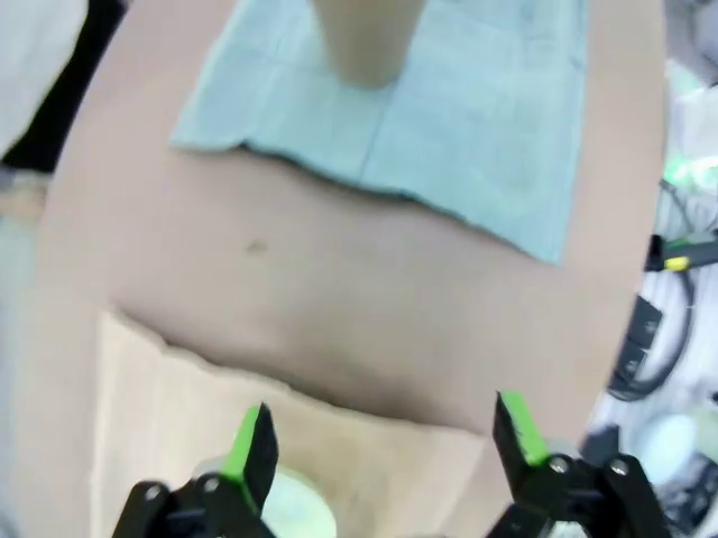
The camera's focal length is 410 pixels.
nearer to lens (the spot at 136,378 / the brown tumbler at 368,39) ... The brown tumbler at 368,39
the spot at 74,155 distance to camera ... 0.336 m
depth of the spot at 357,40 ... 0.239 m
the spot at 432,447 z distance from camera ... 0.327 m
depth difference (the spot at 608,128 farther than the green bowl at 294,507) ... 0.052 m
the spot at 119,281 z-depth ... 0.340 m
